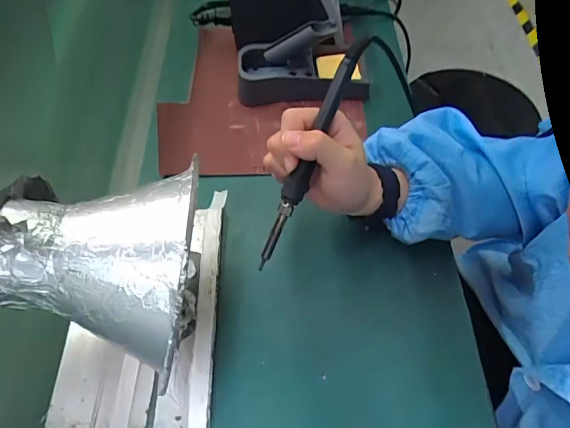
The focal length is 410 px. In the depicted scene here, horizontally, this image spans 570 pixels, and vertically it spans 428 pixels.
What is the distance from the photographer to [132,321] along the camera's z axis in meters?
0.253

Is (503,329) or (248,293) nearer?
(248,293)

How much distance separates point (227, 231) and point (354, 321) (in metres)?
0.165

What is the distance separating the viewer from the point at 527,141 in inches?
17.26

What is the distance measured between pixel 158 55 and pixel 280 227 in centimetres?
55.9

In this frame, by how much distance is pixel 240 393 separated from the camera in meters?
0.361

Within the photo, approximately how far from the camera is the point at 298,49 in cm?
50.8

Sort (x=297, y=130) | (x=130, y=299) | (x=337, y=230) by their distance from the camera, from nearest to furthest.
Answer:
(x=130, y=299) < (x=297, y=130) < (x=337, y=230)

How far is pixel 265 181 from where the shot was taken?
0.478 metres

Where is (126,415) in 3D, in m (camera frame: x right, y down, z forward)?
(-0.137, 0.174, 0.351)

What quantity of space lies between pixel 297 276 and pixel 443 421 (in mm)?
185

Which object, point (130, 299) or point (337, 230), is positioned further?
point (337, 230)

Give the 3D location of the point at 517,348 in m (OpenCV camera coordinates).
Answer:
(0.245, 0.142, 0.429)

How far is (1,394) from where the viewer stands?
1.233ft

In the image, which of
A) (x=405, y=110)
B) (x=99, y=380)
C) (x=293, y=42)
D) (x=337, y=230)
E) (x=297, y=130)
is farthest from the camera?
(x=405, y=110)

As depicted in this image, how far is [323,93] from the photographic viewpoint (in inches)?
21.04

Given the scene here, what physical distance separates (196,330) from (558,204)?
364 millimetres

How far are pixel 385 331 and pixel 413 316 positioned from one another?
32 mm

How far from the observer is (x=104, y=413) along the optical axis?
1.157ft

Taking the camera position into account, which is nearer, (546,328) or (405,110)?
(546,328)

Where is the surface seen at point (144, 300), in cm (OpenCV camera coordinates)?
(-8.4, 5.2, 24.4)

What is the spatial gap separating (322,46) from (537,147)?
0.280m

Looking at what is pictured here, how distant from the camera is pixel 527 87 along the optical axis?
1.667 meters
